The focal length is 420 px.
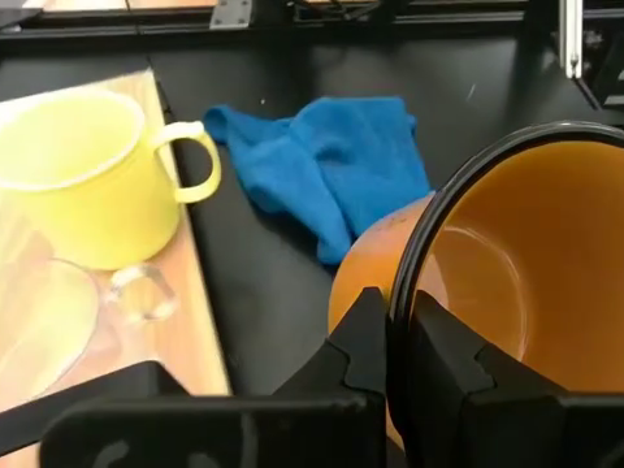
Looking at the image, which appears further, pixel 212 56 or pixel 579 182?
pixel 212 56

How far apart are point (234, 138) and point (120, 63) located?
0.829 ft

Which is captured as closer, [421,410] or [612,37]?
[421,410]

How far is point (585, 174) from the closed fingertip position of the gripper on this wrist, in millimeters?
66

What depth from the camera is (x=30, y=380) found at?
10.57 inches

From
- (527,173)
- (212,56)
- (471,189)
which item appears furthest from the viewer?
(212,56)

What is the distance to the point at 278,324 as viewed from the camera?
32.3 centimetres

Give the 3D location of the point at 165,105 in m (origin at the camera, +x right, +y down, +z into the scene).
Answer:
(-0.167, -0.147, 0.504)

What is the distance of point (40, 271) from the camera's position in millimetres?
319

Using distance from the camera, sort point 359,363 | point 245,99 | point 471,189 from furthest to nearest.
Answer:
point 245,99 > point 471,189 > point 359,363

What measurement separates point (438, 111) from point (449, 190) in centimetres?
41.1

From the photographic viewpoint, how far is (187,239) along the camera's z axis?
1.054ft

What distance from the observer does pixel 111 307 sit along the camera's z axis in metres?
0.295

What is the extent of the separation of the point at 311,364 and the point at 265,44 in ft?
1.929

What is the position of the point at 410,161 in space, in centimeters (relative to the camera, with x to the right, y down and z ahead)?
(9.6, -7.0, 40.4)

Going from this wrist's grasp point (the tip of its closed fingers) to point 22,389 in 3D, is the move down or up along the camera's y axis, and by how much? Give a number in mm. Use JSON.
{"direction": "down", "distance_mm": 72}

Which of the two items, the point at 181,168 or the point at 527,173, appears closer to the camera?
the point at 527,173

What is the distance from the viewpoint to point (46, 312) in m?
0.297

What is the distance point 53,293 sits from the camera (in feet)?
1.007

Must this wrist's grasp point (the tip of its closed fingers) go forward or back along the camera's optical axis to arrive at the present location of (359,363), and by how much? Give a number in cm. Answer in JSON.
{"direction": "back", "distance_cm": 4.2}

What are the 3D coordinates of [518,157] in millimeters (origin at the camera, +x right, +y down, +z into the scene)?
(52, -19, 101)

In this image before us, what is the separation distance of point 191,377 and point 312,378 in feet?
0.714

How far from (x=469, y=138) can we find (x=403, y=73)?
14.2cm

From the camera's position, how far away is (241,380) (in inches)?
11.81

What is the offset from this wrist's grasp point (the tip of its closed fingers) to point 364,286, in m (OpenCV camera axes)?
(-0.007, -0.006, 0.007)

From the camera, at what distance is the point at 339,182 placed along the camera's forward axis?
0.364 meters

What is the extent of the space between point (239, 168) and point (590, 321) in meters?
0.330
